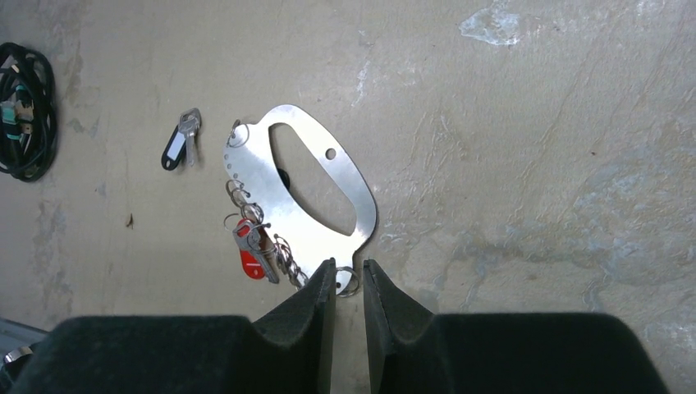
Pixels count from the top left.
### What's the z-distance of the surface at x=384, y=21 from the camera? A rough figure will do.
23cm.

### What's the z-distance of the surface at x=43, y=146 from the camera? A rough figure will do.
44cm.

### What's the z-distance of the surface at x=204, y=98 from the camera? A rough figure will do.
31cm.

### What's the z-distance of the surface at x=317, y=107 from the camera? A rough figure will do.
25cm.

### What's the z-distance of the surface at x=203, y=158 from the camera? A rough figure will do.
31cm.

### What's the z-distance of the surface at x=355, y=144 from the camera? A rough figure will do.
24cm.

